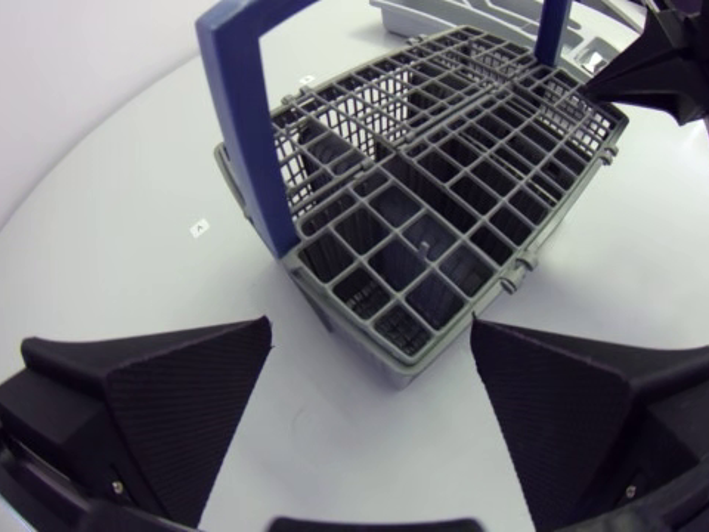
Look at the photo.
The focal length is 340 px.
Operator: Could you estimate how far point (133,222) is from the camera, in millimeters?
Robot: 301
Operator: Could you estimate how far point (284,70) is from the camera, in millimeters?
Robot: 393
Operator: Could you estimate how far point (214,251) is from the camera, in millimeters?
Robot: 274
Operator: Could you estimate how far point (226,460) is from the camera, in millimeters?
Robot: 198
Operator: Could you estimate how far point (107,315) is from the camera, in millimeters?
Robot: 256
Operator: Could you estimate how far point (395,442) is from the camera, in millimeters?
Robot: 197
